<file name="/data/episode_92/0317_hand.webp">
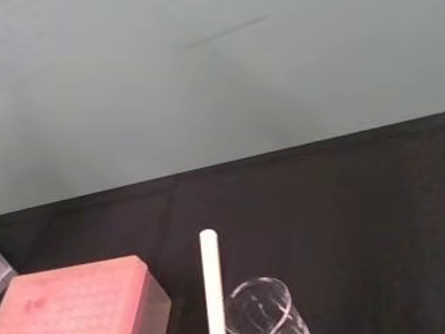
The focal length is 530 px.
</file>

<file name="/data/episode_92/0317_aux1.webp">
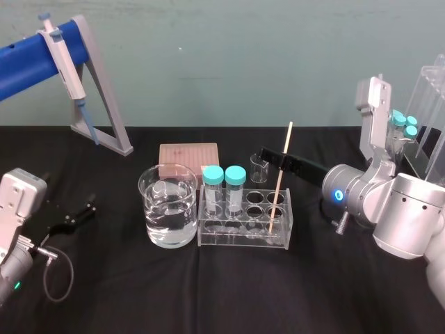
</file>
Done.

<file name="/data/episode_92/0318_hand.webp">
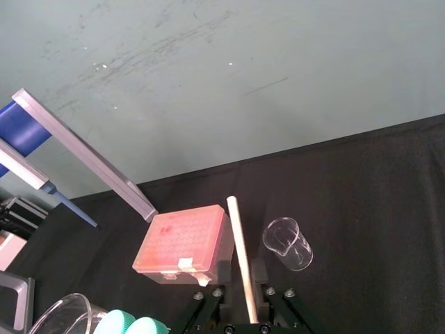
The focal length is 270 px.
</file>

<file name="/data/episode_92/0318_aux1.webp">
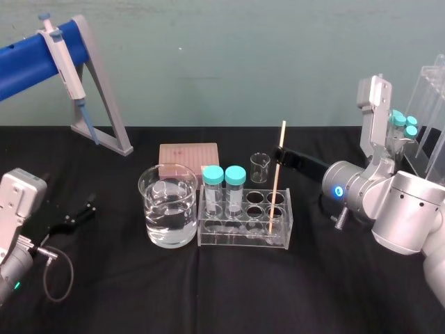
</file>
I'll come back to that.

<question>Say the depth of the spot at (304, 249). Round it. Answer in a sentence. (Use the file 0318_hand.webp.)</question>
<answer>It's about 28 cm away.</answer>
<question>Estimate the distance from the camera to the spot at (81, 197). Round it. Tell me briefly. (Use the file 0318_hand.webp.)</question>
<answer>Roughly 73 cm from the viewpoint.</answer>
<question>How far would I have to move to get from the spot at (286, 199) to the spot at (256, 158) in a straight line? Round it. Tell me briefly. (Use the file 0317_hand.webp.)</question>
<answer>About 6 cm.</answer>
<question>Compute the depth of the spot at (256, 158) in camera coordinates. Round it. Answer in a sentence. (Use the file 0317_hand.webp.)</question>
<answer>It's 45 cm away.</answer>
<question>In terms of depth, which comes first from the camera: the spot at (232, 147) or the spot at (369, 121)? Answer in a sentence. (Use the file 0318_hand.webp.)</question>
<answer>The spot at (369, 121) is closer.</answer>
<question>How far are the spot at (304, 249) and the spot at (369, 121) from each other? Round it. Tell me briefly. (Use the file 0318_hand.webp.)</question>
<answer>Looks like 52 cm.</answer>
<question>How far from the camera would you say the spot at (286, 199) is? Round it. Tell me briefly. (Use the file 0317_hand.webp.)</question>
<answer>41 cm.</answer>
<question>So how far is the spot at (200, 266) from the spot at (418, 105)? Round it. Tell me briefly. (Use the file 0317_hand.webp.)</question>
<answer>Straight line: 47 cm.</answer>
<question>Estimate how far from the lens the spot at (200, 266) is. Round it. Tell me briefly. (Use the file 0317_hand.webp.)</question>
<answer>Roughly 39 cm from the viewpoint.</answer>
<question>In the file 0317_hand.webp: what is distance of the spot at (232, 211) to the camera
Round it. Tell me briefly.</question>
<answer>Roughly 42 cm from the viewpoint.</answer>
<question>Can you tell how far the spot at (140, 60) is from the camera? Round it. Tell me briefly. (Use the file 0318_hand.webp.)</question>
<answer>69 cm, roughly.</answer>
